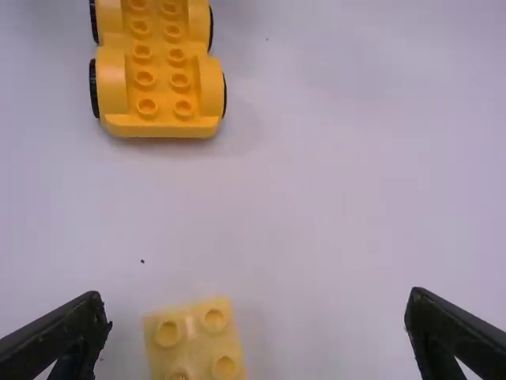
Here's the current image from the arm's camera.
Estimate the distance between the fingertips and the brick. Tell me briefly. Looks like 3.2 cm.
